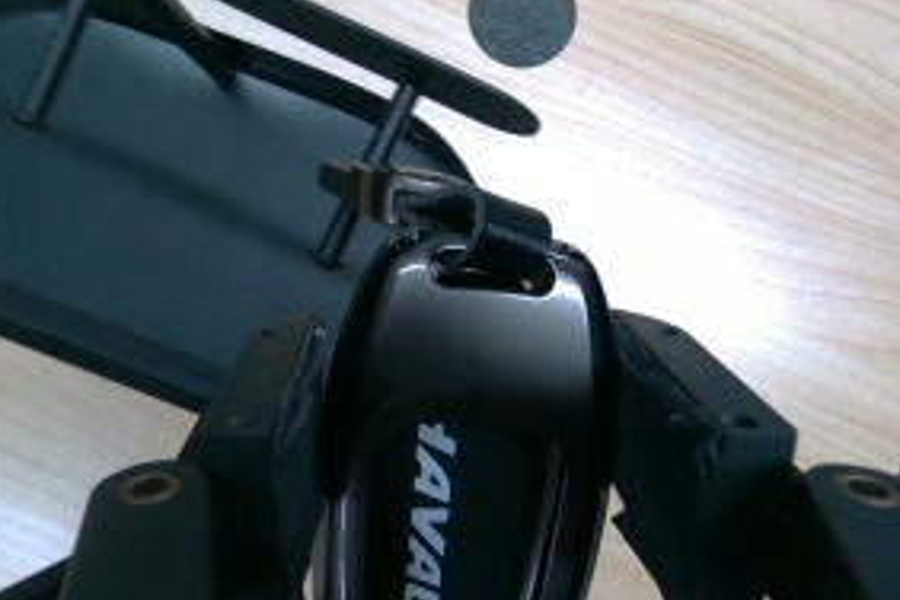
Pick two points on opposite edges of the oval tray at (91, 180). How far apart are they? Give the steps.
Actual span ≈ 15.1 cm
Edge pixels: (28, 343), (148, 37)
Span in pixels = √((148 − 28)² + (343 − 37)²) = 329 px
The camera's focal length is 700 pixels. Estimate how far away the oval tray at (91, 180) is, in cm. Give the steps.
Distance = focal length × actual span / span in pixels = 700 × 15.1 / 329 = 32.1 cm
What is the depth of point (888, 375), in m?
0.321
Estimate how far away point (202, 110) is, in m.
0.316
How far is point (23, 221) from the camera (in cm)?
31.9
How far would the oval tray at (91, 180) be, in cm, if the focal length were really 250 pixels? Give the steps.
Distance = focal length × actual span / span in pixels = 250 × 15.1 / 329 = 11.5 cm
